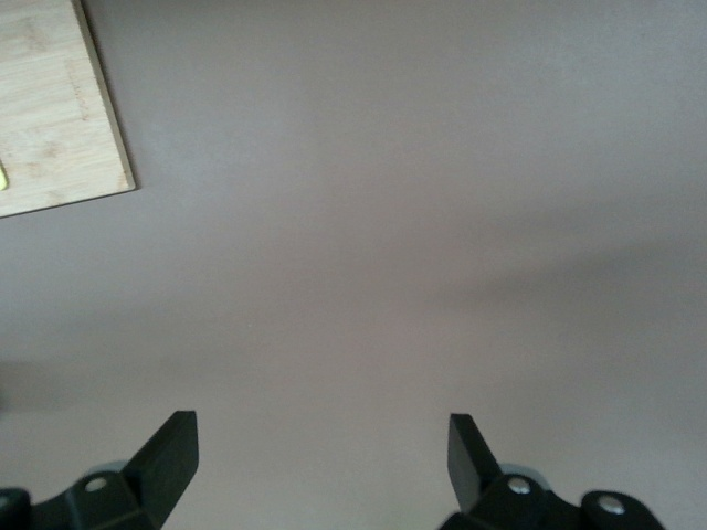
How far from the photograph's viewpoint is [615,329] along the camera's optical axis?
0.548 meters

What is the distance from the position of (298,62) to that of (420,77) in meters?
0.142

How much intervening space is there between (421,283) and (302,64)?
299mm

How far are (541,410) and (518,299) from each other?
163mm

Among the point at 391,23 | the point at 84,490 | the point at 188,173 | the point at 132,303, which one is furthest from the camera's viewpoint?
the point at 132,303

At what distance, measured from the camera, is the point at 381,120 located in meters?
0.503

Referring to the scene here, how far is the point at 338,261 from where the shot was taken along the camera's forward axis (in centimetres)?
54.4

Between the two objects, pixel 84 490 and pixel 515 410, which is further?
pixel 515 410

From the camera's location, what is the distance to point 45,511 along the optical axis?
0.102m

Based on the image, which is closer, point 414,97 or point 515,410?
point 414,97

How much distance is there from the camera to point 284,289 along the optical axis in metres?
0.556

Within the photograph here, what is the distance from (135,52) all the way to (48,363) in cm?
43.8

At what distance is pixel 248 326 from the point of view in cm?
57.0

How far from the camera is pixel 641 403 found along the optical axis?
1.865ft

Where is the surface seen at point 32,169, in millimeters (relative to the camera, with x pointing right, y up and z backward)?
(-397, 120, -520)

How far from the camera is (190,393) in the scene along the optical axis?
1.959ft

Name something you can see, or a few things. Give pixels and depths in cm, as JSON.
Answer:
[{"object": "cutting board", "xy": [55, 110], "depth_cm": 50.5}]

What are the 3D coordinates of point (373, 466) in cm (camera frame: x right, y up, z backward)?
(2.5, -28.6, -61.0)
